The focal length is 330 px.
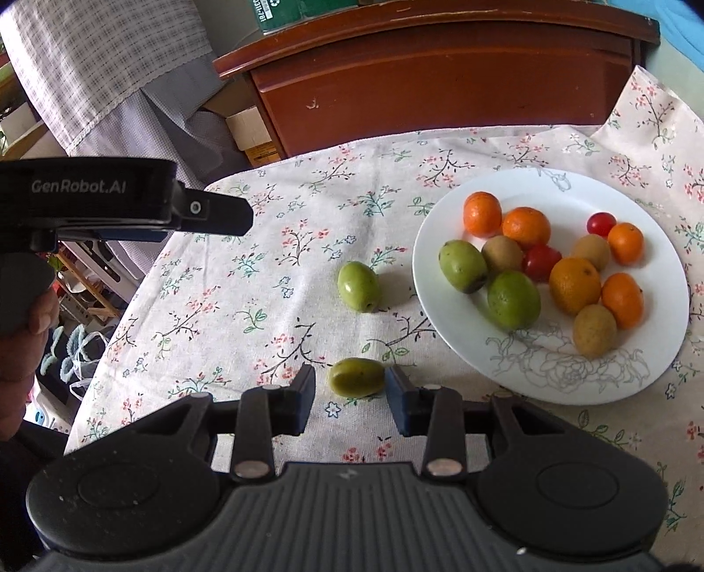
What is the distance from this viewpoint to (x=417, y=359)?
18.7 cm

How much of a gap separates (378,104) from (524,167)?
6.75 inches

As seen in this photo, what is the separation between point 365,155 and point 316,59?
0.123 m

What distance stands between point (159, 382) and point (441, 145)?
0.345 meters

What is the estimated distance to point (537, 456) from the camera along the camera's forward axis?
55mm

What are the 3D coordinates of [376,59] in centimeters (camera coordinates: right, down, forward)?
(2.9, -23.9, 26.8)

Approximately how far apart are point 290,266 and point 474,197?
0.155 metres

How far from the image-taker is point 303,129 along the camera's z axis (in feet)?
1.164

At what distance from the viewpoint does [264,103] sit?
336 millimetres

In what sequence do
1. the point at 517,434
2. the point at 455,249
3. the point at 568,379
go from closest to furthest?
the point at 517,434, the point at 568,379, the point at 455,249

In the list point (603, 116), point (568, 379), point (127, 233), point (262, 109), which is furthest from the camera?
point (262, 109)

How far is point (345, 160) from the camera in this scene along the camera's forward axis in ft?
1.135

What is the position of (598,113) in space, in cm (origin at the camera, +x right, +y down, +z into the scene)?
(27.5, -20.0, 23.7)

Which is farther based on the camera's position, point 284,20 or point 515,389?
point 284,20

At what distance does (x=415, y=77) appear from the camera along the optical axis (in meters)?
0.277

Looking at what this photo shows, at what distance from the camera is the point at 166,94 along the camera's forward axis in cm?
41.7

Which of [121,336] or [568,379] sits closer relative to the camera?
[568,379]

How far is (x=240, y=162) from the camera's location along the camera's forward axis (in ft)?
1.844

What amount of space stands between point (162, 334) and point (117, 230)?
20.8 cm

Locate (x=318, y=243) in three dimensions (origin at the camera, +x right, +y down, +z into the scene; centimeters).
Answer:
(-2.5, -4.4, 27.5)

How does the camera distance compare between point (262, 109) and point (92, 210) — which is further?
point (262, 109)

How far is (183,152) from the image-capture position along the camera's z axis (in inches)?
18.97

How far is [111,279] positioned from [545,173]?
0.933 metres
